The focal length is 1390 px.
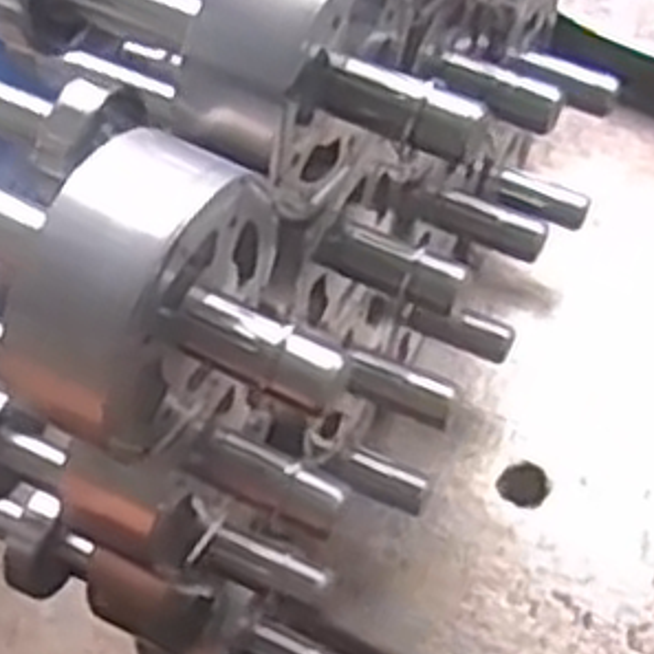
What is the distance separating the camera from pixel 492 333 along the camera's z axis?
1.306ft

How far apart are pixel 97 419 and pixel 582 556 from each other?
0.716 ft

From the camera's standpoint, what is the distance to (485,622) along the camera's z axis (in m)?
0.392

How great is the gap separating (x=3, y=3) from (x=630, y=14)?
27.3 cm

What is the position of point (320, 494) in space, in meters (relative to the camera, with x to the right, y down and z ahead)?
(-0.001, 0.032, 0.267)

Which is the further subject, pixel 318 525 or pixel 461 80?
pixel 461 80

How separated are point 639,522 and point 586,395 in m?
0.043

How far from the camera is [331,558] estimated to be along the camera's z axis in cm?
40.3

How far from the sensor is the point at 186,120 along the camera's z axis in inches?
9.47

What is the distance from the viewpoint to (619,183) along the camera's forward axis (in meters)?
0.464

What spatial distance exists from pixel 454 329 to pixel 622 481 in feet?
0.223

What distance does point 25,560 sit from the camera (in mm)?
377

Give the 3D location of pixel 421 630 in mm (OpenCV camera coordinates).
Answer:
(26, 83, 392)

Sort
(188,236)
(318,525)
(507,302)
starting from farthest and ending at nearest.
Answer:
(507,302), (318,525), (188,236)

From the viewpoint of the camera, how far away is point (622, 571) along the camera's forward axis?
1.301 feet

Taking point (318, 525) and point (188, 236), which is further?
point (318, 525)

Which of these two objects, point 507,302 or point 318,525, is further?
point 507,302

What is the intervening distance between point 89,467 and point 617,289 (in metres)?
0.235

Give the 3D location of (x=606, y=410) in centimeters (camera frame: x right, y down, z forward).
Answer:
(8.4, 2.5, 42.5)

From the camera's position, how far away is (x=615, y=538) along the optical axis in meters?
0.404

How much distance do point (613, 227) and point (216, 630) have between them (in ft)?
0.643

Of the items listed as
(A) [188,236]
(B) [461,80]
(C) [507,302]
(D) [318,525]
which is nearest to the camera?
(A) [188,236]

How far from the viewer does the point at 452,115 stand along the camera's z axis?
0.798 feet
